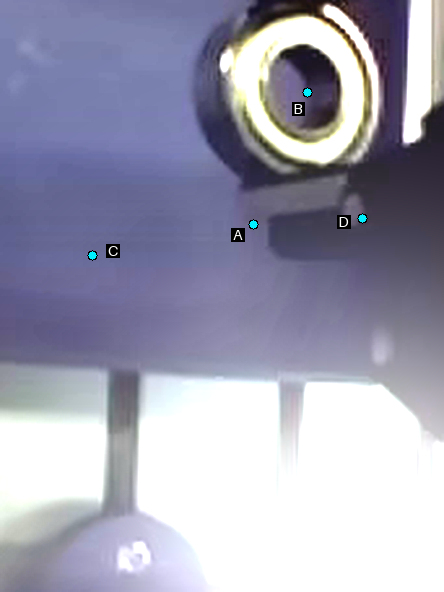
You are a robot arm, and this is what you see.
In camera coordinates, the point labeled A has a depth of 26 cm.
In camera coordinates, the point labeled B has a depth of 18 cm.
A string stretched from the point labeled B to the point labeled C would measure 8 cm.
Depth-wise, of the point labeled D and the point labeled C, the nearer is the point labeled D.
